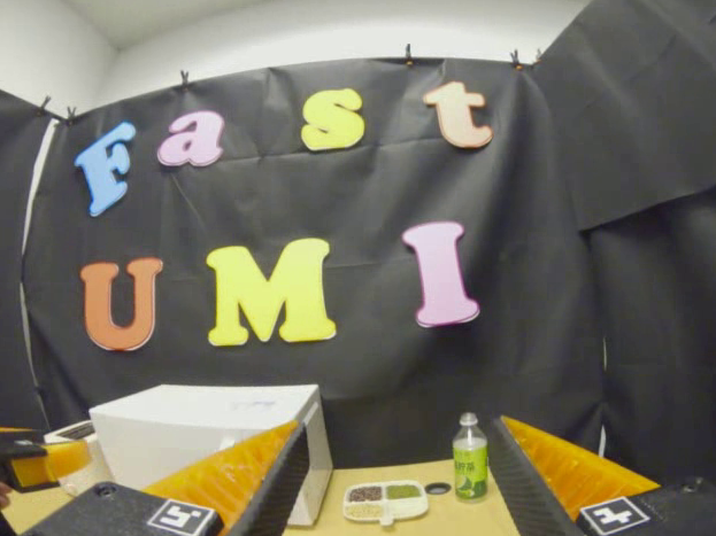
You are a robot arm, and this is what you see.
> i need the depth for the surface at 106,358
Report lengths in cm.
Roughly 98.0 cm.
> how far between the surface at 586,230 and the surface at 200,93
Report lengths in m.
Estimated: 1.440 m.
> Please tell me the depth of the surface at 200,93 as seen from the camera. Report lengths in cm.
118.1 cm from the camera.
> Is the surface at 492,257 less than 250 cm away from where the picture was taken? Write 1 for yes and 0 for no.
1
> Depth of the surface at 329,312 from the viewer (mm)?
I'd estimate 1026 mm.
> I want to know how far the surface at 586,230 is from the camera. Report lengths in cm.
Looks like 95.8 cm.
